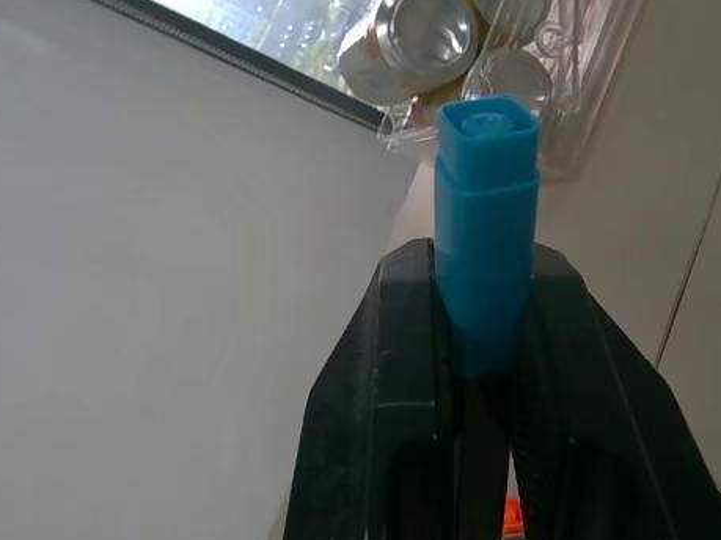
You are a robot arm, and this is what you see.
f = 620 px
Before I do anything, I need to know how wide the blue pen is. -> Around 0.4 inches
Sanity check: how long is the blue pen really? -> Around 1.3 inches
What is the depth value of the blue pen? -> Around 2.6 inches
